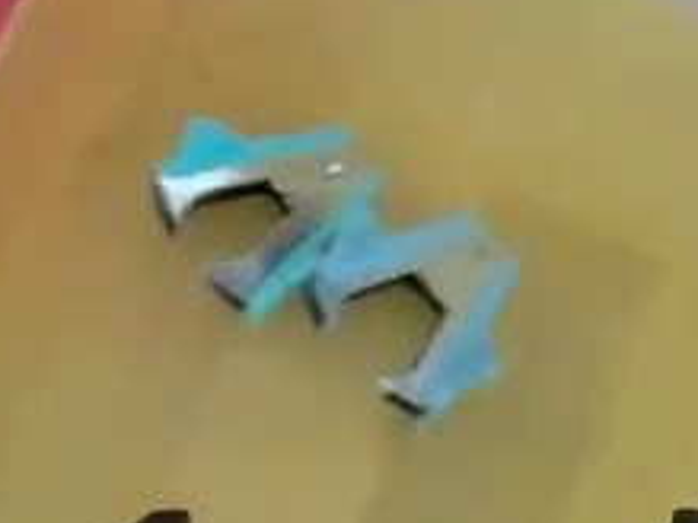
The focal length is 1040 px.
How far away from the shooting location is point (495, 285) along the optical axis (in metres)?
0.251

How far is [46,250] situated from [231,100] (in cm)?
6.3

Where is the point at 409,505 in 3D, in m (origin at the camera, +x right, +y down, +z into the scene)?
(0.015, 0.060, 0.250)

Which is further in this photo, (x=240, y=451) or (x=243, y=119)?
(x=243, y=119)

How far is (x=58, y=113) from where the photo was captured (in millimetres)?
231

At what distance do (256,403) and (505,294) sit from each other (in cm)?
6.6

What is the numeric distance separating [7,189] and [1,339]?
0.039 metres

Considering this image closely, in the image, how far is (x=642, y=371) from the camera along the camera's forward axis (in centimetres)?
26.7

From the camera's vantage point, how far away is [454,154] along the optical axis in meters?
0.279

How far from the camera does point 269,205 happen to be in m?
0.265

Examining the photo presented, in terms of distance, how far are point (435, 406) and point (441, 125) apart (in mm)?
77

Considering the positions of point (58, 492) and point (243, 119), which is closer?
point (58, 492)

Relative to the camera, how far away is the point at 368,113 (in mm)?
279

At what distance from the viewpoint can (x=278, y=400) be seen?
25.3 centimetres

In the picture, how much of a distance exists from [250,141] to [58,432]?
83 mm

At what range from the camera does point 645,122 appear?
0.255m

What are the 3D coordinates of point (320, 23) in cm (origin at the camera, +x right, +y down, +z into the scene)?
(-0.8, -6.0, 27.0)

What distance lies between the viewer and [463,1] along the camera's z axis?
0.806 feet

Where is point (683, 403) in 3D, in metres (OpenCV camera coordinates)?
(0.086, 0.037, 0.266)

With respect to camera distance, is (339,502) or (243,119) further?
(243,119)

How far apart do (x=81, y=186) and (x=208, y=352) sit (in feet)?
0.168
